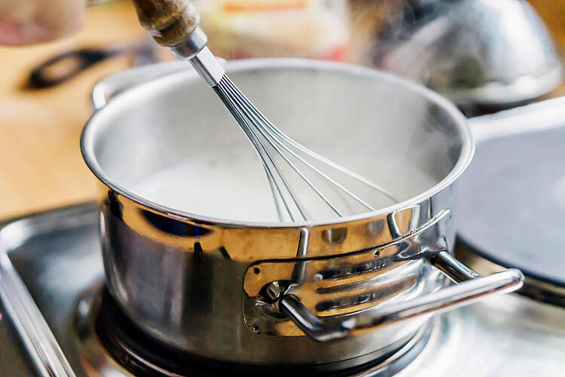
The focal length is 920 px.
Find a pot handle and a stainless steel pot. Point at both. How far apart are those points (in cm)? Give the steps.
Pot handle: at (407, 308), depth: about 39.7 cm
Stainless steel pot: at (289, 258), depth: about 41.2 cm
Offset in the image plane: about 5.5 cm
Depth offset = 41.2 - 39.7 = 1.5 cm
Distance = sqrt(offset in the image plane^2 + depth offset^2) = sqrt(5.5^2 + 1.5^2) = 5.7 cm
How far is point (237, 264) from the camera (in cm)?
41.5
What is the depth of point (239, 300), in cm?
42.3
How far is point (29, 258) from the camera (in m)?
0.554
